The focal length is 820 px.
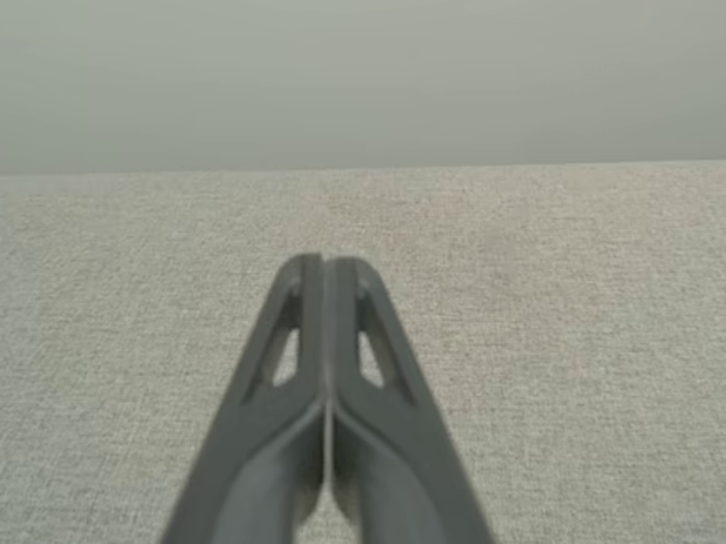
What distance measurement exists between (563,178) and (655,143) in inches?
8.90

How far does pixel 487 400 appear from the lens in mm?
302

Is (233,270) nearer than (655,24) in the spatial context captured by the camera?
Yes

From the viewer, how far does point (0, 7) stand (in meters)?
0.650

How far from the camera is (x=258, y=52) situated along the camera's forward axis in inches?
25.16

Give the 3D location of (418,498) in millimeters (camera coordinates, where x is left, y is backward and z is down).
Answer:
(-5, -73, 19)

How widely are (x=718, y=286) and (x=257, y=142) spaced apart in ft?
1.399

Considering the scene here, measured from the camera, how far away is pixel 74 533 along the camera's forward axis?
260 millimetres

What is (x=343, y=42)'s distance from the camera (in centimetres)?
62.4

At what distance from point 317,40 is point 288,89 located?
0.049m

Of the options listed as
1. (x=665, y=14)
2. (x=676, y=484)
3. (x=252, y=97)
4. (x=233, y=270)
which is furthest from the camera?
(x=252, y=97)

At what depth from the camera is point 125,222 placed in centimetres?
42.1

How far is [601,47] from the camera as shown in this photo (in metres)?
0.602

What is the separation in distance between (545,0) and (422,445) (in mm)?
564

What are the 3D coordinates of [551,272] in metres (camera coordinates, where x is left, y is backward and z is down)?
(-0.082, -0.366, 0.000)

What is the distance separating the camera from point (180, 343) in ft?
1.087

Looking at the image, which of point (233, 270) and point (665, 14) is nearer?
point (233, 270)

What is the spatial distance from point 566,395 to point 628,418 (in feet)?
0.071

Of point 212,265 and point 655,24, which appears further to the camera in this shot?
point 655,24

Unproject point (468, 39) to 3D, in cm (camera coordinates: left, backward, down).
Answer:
(-7.9, -61.0, -17.5)

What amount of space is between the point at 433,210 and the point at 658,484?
0.185m

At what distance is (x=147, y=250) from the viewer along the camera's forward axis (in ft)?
1.294

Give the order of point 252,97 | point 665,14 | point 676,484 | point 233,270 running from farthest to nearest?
1. point 252,97
2. point 665,14
3. point 233,270
4. point 676,484
